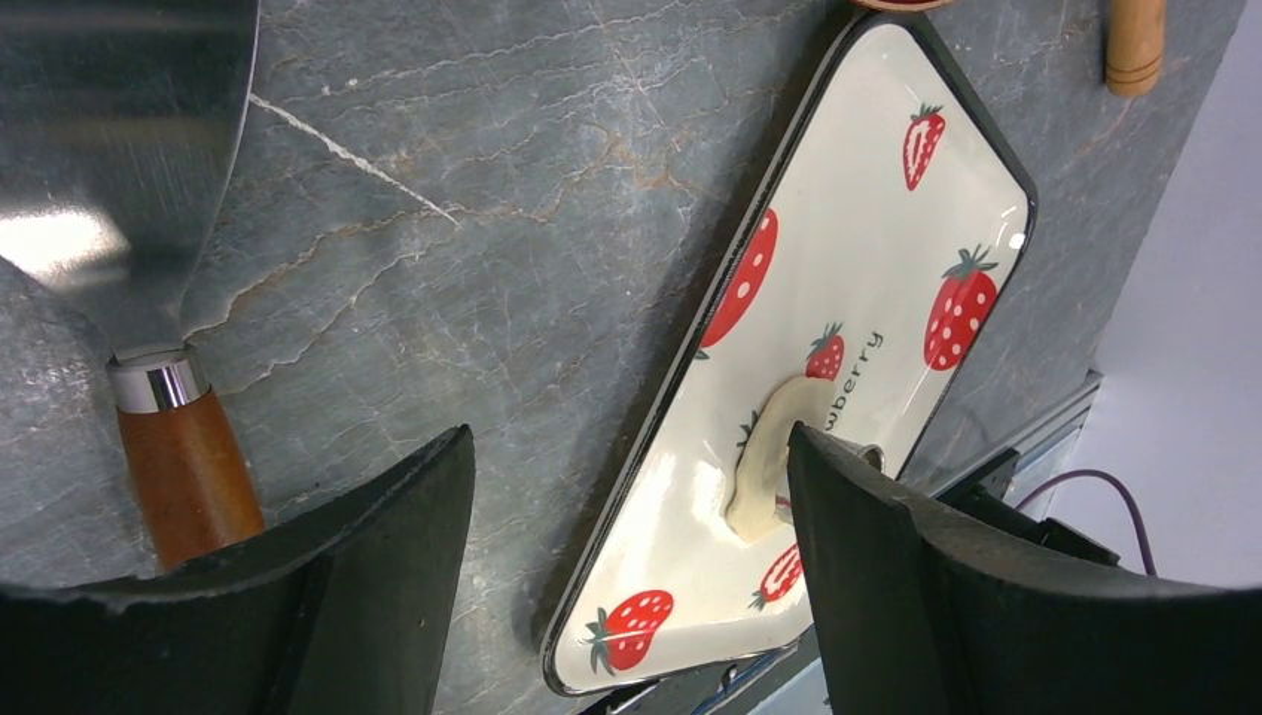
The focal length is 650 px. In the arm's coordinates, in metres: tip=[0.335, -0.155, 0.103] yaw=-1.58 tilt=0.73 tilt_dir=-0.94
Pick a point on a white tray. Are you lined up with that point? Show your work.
White tray: pixel (896, 185)
Spot straight below the gripper: (470, 311)
Gap right in the image ≈ 0.232 m
Gap up in the image ≈ 0.014 m
Image right, in the arm's axes = (cos(yaw), sin(yaw)) = (cos(-1.58), sin(-1.58)) = (-0.009, -1.000)
Image up, in the arm's axes = (-sin(yaw), cos(yaw)) = (1.000, -0.009)
Move = gap right · image right + gap up · image up = 0.232 · (-0.009, -1.000) + 0.014 · (1.000, -0.009) = (0.012, -0.232) m
Goal = tip + move = (0.335, -0.155) + (0.012, -0.232) = (0.347, -0.387) m
Distance to move = √(0.012² + (-0.232)²) = 0.232 m
Lined up (within 0.02 m)? 0.232 ≥ 0.02, so no
